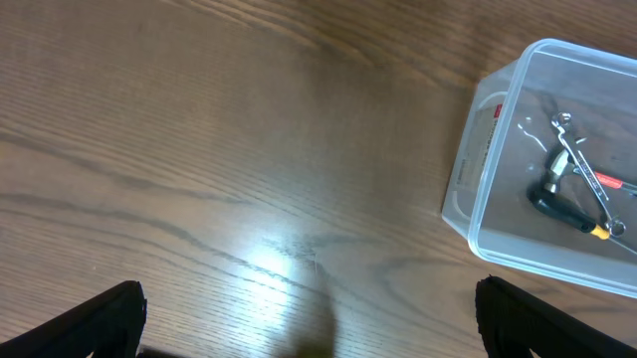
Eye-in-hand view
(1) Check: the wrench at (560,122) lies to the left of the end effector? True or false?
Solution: false
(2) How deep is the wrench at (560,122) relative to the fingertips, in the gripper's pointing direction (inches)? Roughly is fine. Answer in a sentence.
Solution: The gripper's remaining advance to be level with the wrench at (560,122) is 11 inches.
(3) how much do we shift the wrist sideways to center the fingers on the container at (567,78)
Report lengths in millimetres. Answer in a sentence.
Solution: The left/right gap between the gripper fingers and the container at (567,78) measures 236 millimetres right.
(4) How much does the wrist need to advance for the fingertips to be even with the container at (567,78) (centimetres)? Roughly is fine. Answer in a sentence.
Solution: Only counting the approach direction, the container at (567,78) is forward of the fingertip plane by 25 centimetres.
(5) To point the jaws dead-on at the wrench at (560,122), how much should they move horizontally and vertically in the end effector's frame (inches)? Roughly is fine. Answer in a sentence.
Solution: The sideways and vertical offset from the gripper's axis to the wrench at (560,122) is 10 inches right and 1 inch down.
